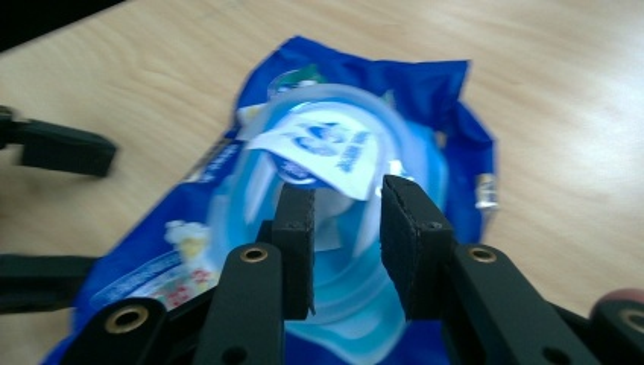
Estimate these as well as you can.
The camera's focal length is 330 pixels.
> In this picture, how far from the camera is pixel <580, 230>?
approximately 16.8 cm
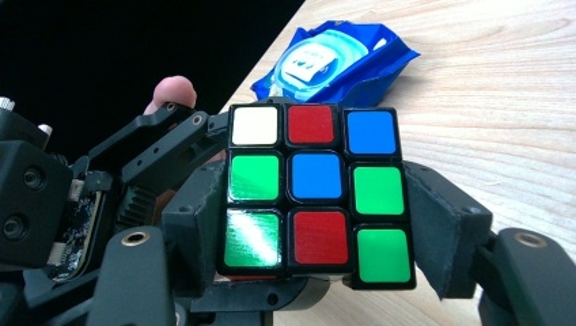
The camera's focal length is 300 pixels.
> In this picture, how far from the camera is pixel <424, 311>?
approximately 17.0 cm
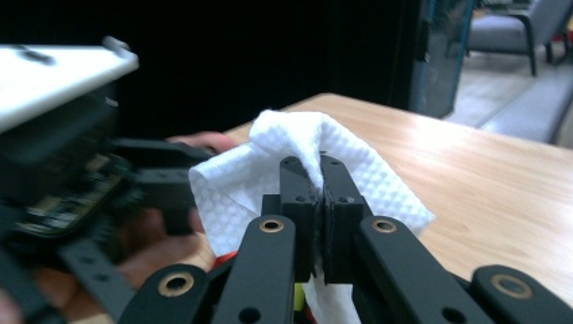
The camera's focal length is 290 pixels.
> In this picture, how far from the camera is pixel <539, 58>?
approximately 289.9 cm
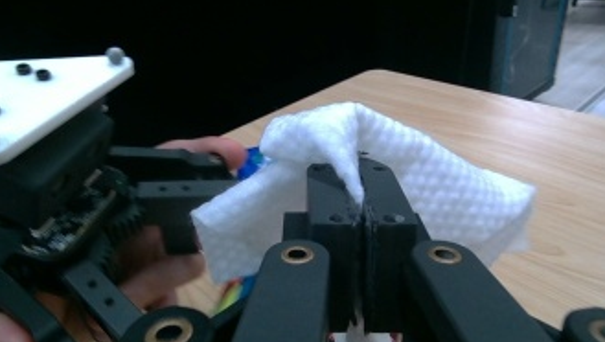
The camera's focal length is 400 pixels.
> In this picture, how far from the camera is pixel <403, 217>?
approximately 7.6 cm
